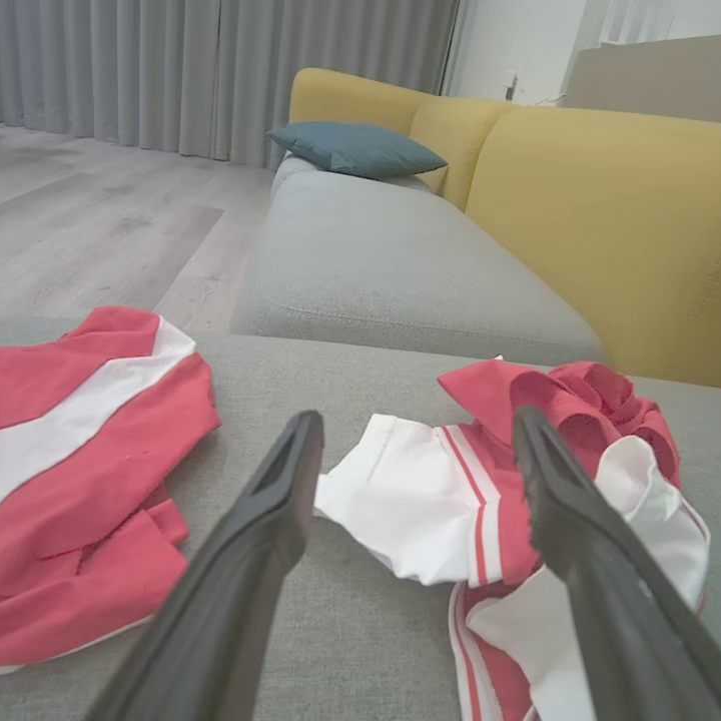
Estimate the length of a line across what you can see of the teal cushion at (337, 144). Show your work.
Actual size ≈ 65.9 cm
Opposite edges: (268, 132), (446, 165)
Size in pixels = √((446 - 268)² + (165 - 132)²) = 181 px
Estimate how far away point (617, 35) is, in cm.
161.0
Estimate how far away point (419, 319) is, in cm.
67.0
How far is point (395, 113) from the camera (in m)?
2.589
